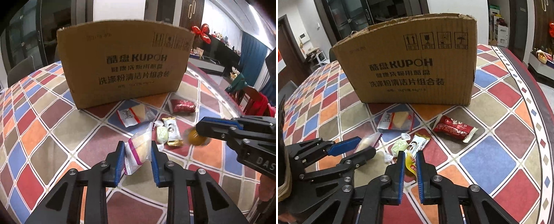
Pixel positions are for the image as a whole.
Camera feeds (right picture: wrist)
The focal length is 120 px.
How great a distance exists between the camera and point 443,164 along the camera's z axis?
0.498ft

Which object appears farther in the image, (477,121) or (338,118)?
(338,118)

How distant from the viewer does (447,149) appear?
0.165 metres

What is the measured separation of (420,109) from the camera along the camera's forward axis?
0.227 metres

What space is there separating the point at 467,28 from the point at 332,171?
0.702 feet

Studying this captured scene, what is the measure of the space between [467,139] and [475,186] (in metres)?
0.097

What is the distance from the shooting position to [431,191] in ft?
0.222

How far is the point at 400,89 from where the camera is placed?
0.214 m

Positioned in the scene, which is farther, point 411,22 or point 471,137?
point 471,137

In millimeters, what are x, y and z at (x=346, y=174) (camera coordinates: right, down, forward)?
(-68, 61, 96)

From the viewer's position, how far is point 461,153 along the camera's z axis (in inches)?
6.17

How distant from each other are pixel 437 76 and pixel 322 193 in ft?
0.669

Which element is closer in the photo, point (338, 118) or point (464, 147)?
point (464, 147)

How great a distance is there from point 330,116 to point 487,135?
35.4cm

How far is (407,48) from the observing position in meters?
0.151

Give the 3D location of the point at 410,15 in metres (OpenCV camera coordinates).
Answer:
(-0.057, -1.210, 1.201)

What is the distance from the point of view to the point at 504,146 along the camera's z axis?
0.148 m
